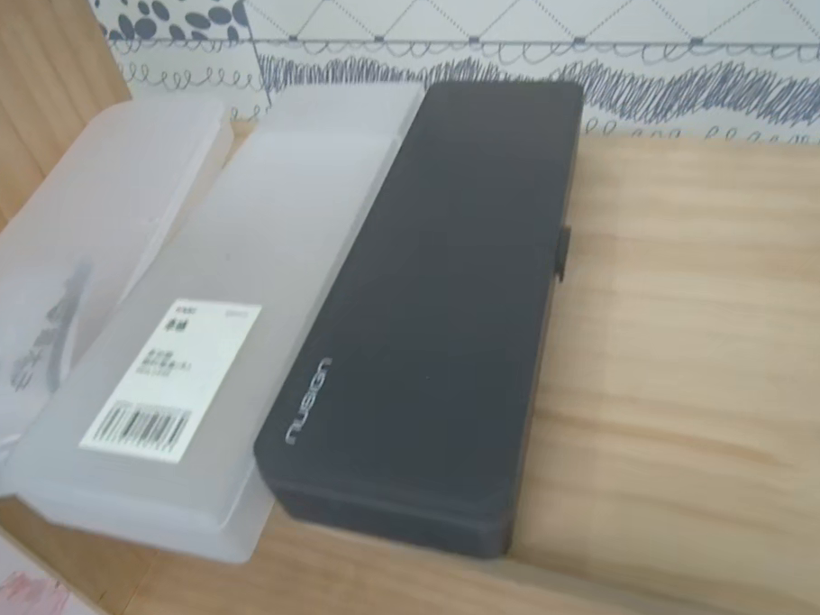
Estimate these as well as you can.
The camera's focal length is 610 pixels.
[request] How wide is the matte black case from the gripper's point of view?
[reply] About 2.6 in.
